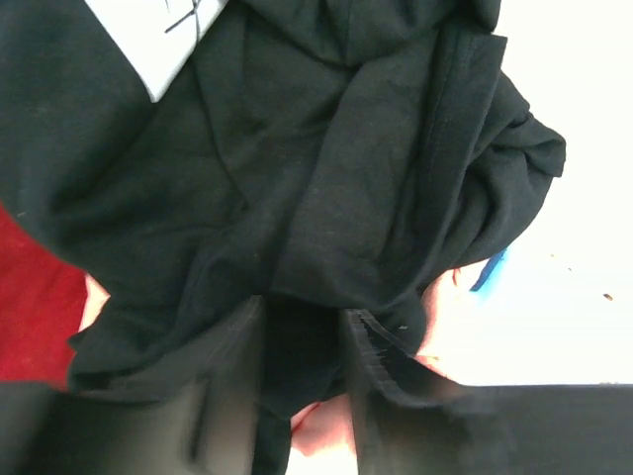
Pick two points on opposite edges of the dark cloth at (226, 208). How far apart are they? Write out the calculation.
Actual span: about 19.8 cm
Opposite edges: (7, 208), (539, 208)
Apparent span = 539 - 7 = 532 px
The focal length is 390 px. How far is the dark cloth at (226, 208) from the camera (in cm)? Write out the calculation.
Depth = focal length * actual span / apparent span = 390 * 19.8 / 532 = 14.5 cm
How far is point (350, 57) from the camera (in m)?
0.143
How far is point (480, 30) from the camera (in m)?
0.153
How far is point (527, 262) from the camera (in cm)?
30.0
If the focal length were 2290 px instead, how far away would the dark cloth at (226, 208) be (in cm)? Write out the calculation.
Depth = focal length * actual span / apparent span = 2290 * 19.8 / 532 = 85.2 cm
